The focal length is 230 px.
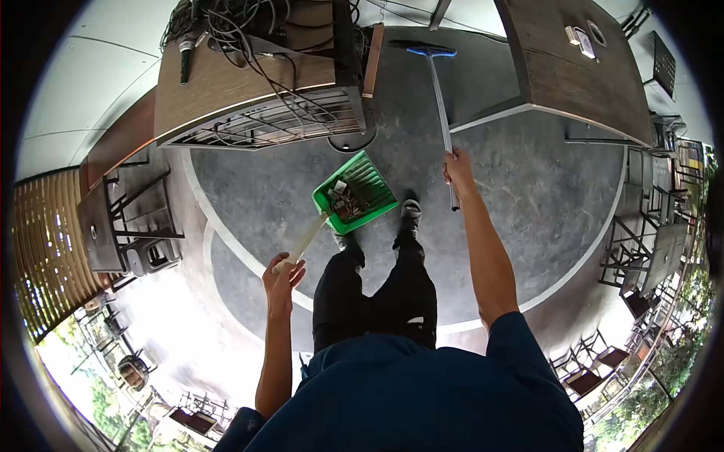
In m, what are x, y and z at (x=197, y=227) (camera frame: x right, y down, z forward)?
(-1.473, 0.003, 1.631)

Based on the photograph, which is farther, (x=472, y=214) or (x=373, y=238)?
(x=373, y=238)

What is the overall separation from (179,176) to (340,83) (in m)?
2.174

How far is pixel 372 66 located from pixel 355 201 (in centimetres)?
75.0

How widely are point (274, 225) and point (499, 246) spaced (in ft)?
4.056

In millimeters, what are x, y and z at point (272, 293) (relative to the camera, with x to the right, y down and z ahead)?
(-182, 127, 411)

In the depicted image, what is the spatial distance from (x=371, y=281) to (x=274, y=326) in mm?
1042

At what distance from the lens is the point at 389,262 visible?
4.769 feet

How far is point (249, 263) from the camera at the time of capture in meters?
1.383

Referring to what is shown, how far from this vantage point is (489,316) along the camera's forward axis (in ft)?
1.041

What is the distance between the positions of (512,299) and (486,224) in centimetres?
14.4

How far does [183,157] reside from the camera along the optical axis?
4.107ft

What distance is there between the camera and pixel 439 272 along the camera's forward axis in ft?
4.573

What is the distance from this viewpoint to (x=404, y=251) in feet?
3.440

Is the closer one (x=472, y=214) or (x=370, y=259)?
(x=472, y=214)

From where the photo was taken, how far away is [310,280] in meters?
1.459

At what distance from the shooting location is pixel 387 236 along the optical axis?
4.453ft

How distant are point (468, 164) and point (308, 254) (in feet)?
3.756

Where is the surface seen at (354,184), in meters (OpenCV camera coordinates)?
(-0.063, -0.203, 1.089)

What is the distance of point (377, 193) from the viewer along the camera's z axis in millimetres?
1083

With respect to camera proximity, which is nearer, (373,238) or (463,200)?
(463,200)
